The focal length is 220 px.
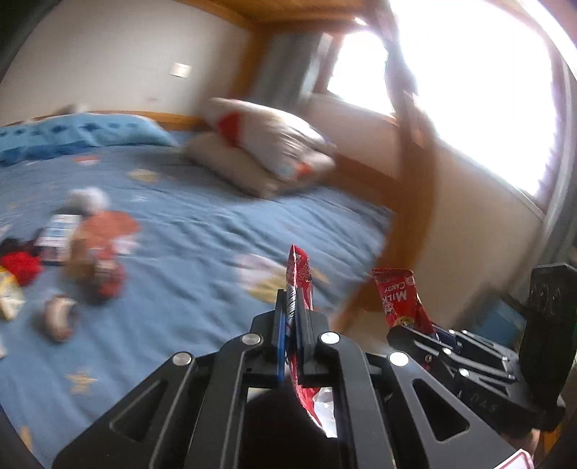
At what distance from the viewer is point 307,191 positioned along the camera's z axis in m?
0.887

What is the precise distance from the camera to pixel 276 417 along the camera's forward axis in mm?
180

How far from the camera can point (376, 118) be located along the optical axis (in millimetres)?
933

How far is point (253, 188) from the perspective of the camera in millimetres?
711

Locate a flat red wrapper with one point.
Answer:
(299, 277)

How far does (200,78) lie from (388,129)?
121.4 centimetres

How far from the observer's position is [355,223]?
0.710 meters

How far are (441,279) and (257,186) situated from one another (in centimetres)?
99.8

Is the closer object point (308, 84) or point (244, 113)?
point (244, 113)

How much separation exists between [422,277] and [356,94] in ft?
3.587

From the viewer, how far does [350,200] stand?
918mm

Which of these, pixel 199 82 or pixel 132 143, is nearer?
pixel 132 143

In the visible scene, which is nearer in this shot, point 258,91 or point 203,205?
point 203,205

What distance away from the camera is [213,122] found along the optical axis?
2.588 feet

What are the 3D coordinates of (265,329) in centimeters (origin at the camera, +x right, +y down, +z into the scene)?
(-1.1, 3.9, 9.2)

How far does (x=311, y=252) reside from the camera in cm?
50.2

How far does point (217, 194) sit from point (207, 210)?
16.9 cm

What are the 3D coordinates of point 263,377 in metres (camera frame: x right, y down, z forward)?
(-0.009, 0.048, 0.068)
